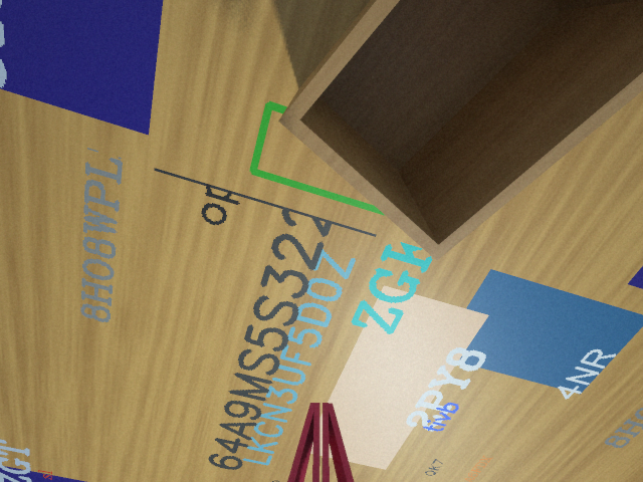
For alignment with the bin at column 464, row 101, what lateral step should the arm take? (in cm)
6.4 cm to the right or so.
Find the gripper-frame vertical offset from the pointing axis to the bin. (in cm)
7.7 cm up.
Operator question: how far should I jog the arm left/right and up/down to center on the point at column 13, row 238? (in cm)
Approximately 17.2 cm to the left and 0.4 cm up.
Teleop here — fingers closer to the point at column 433, row 2 or the point at column 477, row 146?
The point at column 477, row 146 — that one's closer.
